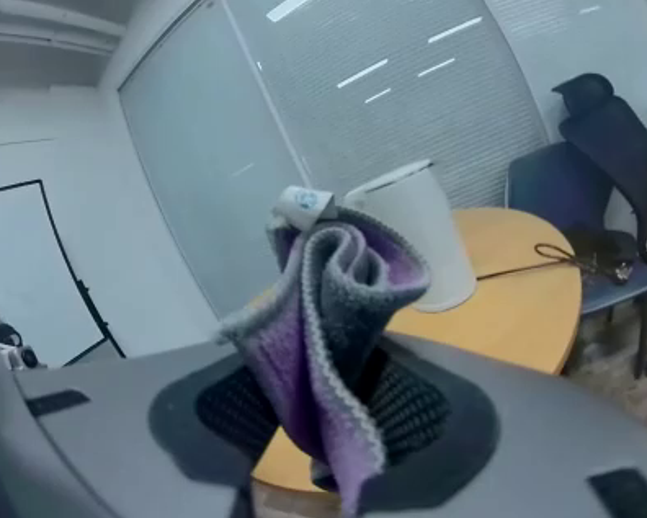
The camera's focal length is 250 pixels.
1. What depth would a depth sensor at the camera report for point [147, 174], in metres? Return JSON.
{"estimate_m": 1.45}
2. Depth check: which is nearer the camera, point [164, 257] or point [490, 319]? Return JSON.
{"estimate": "point [490, 319]"}
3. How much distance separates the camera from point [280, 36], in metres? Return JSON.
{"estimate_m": 0.87}
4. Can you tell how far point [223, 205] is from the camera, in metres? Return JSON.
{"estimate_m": 1.34}
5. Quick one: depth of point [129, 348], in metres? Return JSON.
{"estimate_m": 1.35}
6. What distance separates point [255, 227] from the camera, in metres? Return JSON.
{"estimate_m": 1.33}
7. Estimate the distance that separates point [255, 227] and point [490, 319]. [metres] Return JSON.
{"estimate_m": 1.20}
